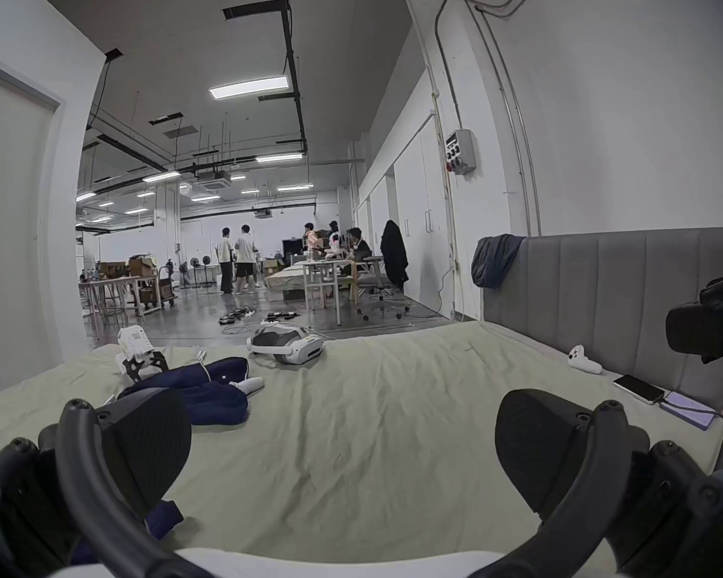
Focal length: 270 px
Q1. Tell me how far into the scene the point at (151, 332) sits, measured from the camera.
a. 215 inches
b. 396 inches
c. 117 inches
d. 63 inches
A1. c

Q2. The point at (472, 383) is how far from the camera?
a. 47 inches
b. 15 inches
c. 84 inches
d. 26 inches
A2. d

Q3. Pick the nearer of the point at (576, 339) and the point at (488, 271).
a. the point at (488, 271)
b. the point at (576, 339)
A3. b

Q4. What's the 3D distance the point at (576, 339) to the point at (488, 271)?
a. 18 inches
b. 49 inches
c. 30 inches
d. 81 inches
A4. a

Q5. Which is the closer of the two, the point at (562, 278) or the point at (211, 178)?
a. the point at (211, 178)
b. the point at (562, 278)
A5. b

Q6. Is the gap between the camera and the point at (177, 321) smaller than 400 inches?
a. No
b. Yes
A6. b

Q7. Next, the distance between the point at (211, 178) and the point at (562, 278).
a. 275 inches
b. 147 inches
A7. a

